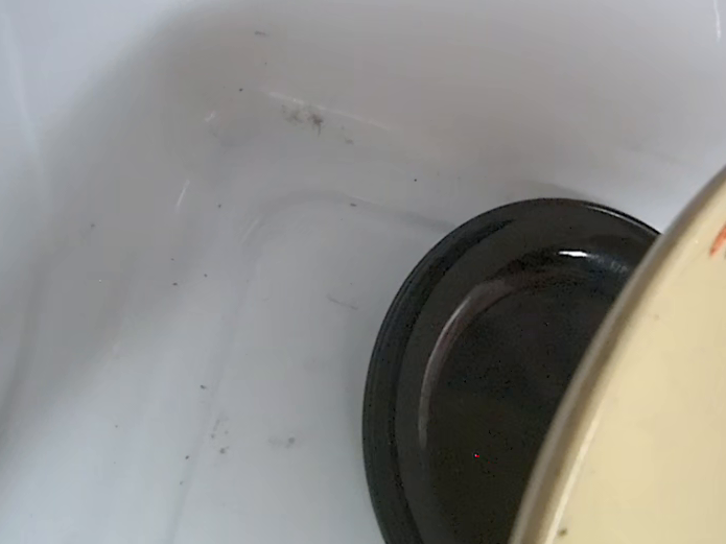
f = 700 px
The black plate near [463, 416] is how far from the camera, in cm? 22cm
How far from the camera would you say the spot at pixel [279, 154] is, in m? 0.26m
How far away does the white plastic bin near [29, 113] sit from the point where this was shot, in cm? 16cm
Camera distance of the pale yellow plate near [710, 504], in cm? 14cm
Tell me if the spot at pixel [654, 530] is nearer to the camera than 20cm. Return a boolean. true
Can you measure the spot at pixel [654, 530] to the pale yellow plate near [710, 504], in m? 0.02m
